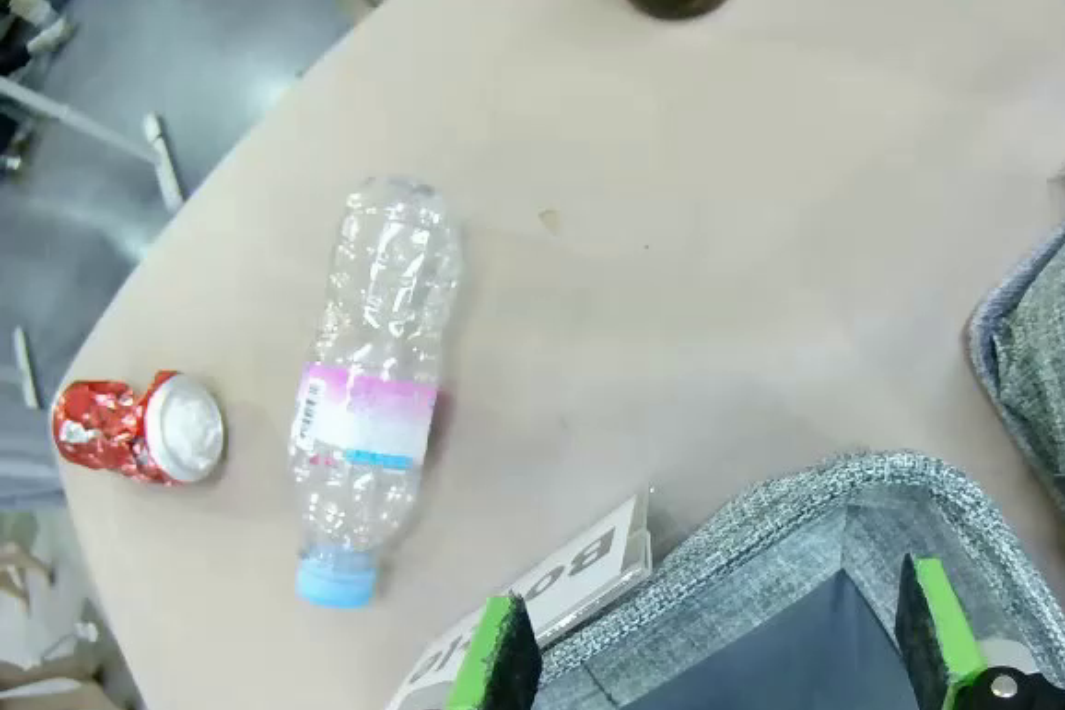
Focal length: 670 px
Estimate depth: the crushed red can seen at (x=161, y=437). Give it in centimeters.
roughly 27.8 centimeters
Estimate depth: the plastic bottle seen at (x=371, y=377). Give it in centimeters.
roughly 23.6 centimeters
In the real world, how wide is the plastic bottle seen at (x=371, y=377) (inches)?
roughly 2.1 inches
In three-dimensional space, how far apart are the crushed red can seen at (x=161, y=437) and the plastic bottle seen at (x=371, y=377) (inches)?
roughly 5.4 inches
